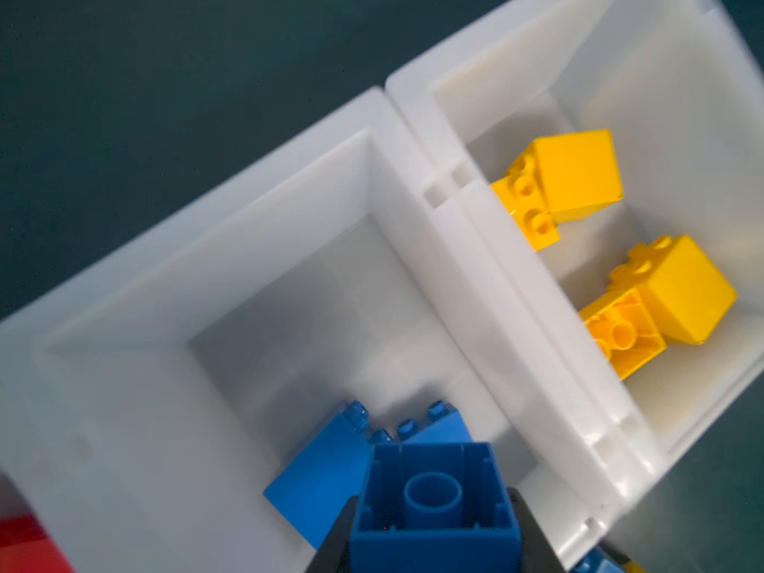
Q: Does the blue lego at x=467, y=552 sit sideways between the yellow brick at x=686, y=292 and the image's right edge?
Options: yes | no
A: no
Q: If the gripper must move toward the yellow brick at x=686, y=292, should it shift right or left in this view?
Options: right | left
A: right
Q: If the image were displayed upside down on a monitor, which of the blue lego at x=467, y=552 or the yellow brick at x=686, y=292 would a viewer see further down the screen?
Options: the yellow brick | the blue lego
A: the yellow brick
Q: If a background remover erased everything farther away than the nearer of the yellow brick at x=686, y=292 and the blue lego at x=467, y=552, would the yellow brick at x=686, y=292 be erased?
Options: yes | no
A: yes
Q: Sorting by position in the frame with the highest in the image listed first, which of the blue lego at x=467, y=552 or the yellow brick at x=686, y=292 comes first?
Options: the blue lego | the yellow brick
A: the yellow brick
